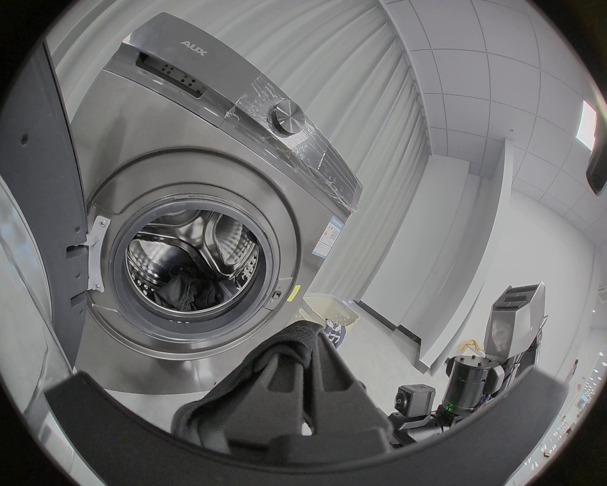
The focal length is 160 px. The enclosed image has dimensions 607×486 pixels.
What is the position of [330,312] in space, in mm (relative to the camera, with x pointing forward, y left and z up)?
(1015, -174, -458)

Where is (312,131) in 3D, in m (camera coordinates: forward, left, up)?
(0.276, -0.017, 0.213)

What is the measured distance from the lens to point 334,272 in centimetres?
156.0

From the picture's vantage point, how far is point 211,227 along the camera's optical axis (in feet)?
1.629

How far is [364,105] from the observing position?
95.4 cm

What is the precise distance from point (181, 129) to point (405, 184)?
236.3 centimetres

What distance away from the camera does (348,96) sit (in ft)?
2.798

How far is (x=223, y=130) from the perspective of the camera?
19.1 centimetres

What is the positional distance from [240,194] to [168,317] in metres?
0.333

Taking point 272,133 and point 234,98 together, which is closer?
point 234,98

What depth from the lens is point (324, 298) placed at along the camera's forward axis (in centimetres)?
98.4

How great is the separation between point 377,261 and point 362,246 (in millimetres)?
857

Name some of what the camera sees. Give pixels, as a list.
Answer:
- cloth [288,335]

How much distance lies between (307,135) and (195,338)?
1.595ft

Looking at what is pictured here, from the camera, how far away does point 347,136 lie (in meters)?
0.995

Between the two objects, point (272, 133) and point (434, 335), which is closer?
point (272, 133)

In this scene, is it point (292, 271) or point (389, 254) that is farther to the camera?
point (389, 254)

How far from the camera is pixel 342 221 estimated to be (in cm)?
43.7
